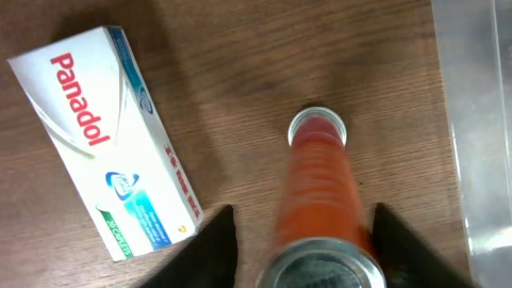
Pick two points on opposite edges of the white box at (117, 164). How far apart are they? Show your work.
Real size ≈ 12.0 cm
Edges: (63, 40), (154, 248)
Apparent size = √((154 - 63)² + (248 - 40)²) = 227 px
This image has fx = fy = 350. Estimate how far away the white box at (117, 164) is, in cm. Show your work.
Distance = focal length · real size / apparent size = 350 · 12.0 / 227 = 18.5 cm
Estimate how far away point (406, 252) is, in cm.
6.6
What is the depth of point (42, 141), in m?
0.204
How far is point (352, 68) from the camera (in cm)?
20.6
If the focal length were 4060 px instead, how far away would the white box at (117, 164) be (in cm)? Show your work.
Distance = focal length · real size / apparent size = 4060 · 12.0 / 227 = 214.6 cm
